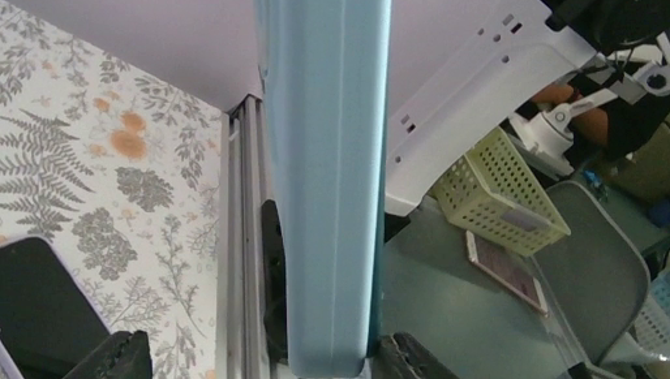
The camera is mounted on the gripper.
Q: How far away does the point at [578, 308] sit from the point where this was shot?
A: 40.7 in
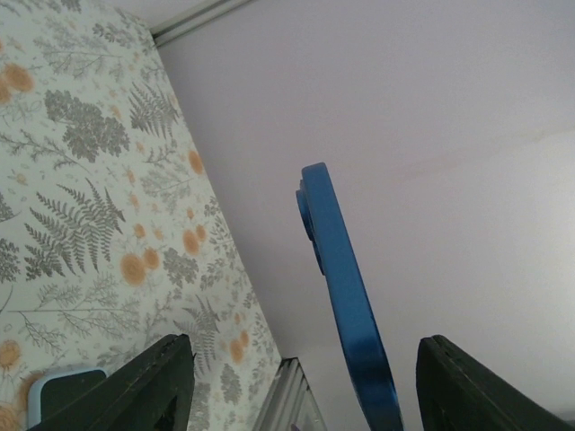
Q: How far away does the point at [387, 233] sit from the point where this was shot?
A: 30.2 in
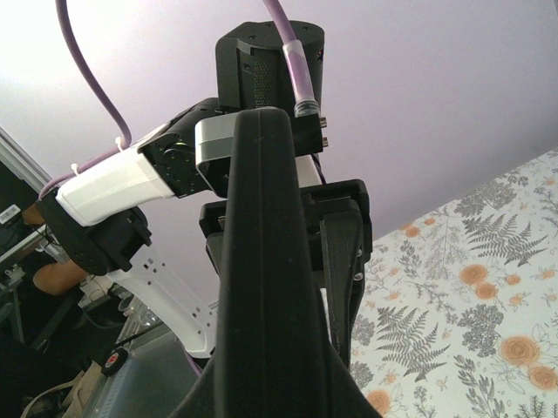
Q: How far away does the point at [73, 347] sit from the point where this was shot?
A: 117.5 in
